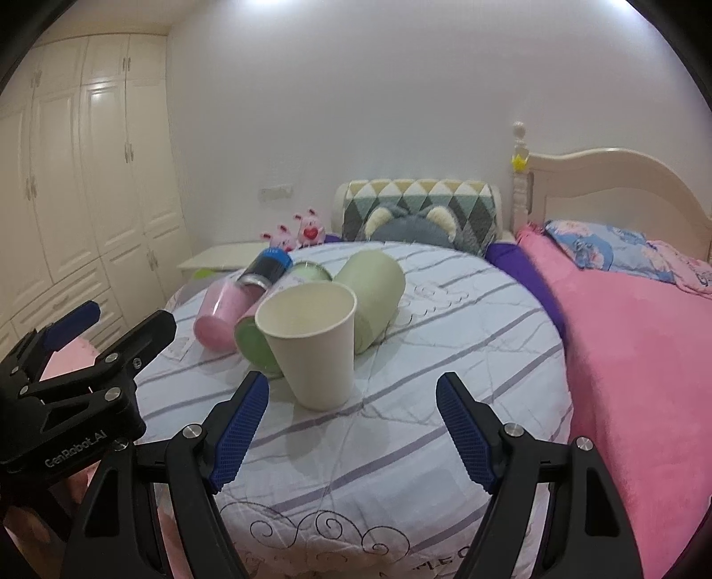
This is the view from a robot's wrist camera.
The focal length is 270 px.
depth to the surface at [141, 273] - 149.3 centimeters
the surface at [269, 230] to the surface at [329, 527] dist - 165.2 centimeters
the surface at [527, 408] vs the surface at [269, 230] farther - the surface at [269, 230]
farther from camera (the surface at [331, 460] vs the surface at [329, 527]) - the surface at [331, 460]
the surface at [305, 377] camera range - 18.5 centimeters
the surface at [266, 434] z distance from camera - 18.9 centimeters
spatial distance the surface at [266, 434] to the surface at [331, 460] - 5.7 centimeters
